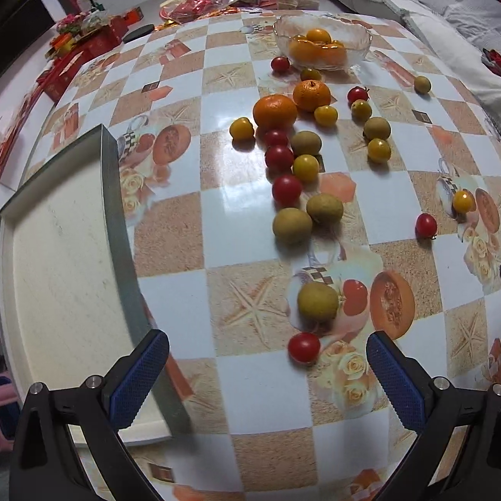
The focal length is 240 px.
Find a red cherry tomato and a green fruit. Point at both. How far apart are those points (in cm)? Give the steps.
Red cherry tomato: pixel (303, 347), depth ≈ 14.6 cm
Green fruit: pixel (318, 300), depth ≈ 14.5 cm
Gap in the image plane ≈ 3.2 cm
Depth gap = 14.6 − 14.5 = 0.1 cm
Straight-line distance = √(gap in the image plane² + depth gap²) = √(3.2² + 0.1²) = 3.2 cm
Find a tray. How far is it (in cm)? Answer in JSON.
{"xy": [70, 308], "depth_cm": 16.5}
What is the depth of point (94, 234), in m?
0.179
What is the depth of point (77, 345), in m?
0.158
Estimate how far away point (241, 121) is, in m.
0.180
